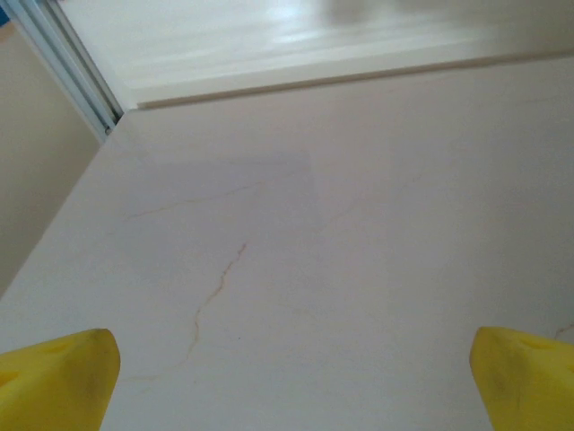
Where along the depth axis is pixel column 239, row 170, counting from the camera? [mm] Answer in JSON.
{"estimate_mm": 351}
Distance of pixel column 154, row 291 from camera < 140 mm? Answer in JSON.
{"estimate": false}
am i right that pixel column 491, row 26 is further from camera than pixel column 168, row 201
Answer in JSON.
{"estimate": true}
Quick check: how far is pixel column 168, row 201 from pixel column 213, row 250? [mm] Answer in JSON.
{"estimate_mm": 87}
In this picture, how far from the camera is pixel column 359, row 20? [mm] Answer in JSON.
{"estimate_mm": 403}
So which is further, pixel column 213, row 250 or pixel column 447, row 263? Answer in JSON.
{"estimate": "pixel column 213, row 250"}
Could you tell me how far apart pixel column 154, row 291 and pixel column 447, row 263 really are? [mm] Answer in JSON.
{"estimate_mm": 217}
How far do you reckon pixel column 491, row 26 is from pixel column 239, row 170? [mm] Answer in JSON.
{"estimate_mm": 327}
